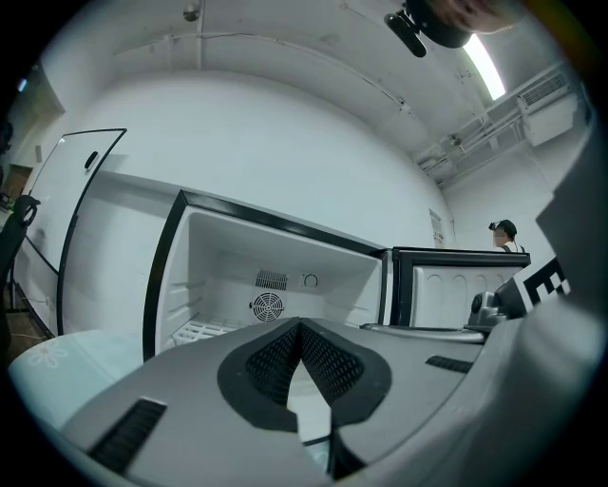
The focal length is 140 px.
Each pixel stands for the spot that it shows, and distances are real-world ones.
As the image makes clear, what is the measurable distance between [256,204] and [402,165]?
1.798 meters

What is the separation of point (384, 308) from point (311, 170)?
0.891 m

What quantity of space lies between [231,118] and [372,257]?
48.55 inches

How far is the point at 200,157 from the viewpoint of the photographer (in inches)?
24.90

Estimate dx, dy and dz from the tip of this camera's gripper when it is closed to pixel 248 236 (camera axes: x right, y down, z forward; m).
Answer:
(-0.101, -0.066, 0.119)

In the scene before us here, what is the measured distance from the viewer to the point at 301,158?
0.885 metres

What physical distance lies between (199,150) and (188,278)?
2.758 ft

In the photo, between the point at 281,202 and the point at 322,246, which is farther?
the point at 281,202

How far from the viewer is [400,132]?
1342 mm

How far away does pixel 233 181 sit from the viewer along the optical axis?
0.677m

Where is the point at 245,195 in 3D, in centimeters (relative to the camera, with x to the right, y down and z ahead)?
(-30.1, -25.0, 68.8)

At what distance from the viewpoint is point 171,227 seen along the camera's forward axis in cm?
15.3

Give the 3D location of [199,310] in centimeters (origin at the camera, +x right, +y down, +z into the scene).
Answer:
(-25.3, 16.1, 28.2)

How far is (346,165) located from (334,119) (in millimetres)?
669

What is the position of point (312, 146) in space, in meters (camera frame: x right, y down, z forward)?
(0.059, -0.736, 0.955)

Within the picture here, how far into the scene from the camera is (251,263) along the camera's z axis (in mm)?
381

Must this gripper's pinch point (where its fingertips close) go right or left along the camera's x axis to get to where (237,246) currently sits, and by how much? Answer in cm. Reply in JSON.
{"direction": "left", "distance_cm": 15.7}

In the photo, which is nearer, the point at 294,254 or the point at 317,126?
the point at 294,254

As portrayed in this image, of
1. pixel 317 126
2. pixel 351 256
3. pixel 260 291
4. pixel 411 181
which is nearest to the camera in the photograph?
pixel 351 256

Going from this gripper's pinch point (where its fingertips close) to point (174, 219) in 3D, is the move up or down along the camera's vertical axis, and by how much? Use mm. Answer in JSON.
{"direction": "up", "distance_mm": 87}

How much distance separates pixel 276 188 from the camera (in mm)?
762

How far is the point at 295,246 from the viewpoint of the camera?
253mm

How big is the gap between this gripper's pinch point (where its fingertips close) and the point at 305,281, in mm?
328

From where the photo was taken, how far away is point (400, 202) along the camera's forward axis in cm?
119.7

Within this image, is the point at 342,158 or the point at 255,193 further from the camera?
the point at 342,158

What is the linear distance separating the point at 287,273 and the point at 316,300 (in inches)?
4.99

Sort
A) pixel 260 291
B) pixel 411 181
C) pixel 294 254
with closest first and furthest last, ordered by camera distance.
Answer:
pixel 294 254 → pixel 260 291 → pixel 411 181
